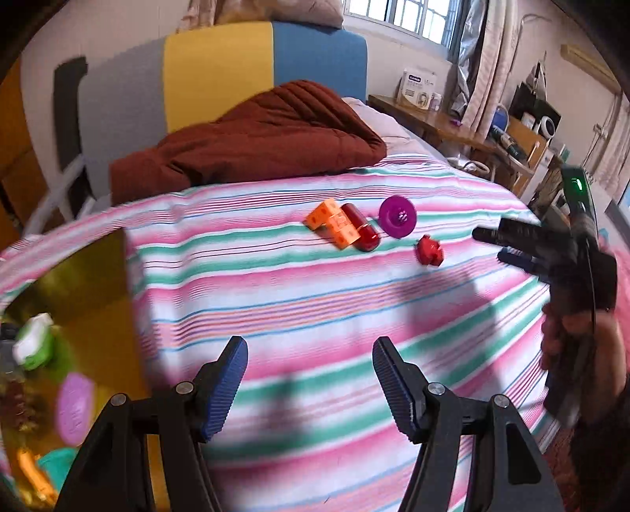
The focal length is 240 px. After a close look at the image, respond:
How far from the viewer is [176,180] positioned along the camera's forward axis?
328 millimetres

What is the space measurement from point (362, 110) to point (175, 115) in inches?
24.35

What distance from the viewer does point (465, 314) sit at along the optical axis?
9.61 inches

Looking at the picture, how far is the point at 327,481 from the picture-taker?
0.131 metres

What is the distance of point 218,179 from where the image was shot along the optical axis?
34.1 centimetres

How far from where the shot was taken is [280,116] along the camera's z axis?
0.440m

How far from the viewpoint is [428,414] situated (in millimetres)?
65

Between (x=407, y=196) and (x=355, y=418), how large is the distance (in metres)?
0.354

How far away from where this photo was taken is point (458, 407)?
6.1 cm

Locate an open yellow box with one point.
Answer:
(91, 276)

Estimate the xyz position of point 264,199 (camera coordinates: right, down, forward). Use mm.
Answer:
(-64, -106, 325)

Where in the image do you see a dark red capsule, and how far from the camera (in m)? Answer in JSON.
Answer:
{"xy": [361, 232], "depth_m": 0.281}

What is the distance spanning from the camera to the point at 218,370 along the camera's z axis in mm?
85

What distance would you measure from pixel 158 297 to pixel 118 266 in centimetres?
6.1

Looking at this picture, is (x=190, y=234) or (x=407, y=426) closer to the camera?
(x=407, y=426)

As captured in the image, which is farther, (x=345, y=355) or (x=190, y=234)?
(x=190, y=234)

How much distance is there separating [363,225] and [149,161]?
0.344m

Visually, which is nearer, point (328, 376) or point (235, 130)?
point (328, 376)

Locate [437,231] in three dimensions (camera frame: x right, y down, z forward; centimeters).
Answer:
(19.7, -6.6, 33.2)

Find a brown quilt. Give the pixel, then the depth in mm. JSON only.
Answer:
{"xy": [252, 134], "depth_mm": 360}
